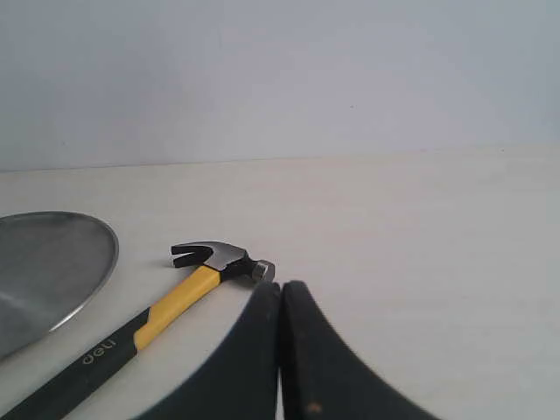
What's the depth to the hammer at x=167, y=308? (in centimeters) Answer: Roughly 37.6 centimeters
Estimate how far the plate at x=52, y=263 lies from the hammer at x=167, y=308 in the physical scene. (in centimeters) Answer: Roughly 17.4 centimeters
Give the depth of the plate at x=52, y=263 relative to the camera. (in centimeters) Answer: Roughly 46.7 centimeters
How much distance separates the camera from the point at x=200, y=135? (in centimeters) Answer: Roughly 68.8 centimeters
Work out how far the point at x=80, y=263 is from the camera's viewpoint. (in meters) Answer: Roughly 0.464 meters
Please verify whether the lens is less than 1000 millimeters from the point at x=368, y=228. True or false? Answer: True
